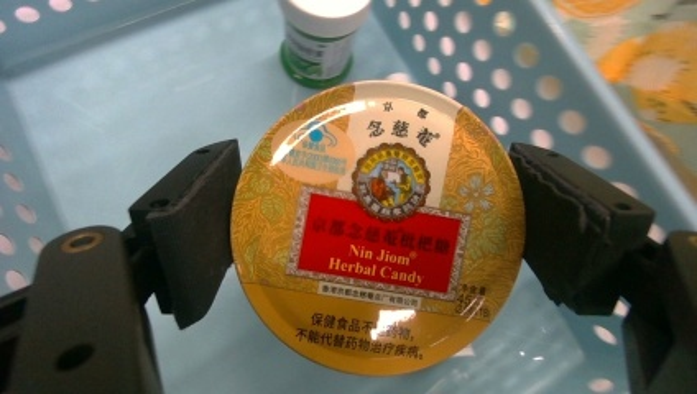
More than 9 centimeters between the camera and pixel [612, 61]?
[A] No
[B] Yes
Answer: B
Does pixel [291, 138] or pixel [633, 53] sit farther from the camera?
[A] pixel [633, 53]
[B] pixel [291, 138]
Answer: A
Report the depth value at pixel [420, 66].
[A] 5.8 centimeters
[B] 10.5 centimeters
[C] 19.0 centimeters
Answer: C
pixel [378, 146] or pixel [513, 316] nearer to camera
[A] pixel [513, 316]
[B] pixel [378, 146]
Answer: B
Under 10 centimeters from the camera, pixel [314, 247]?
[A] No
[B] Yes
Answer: B
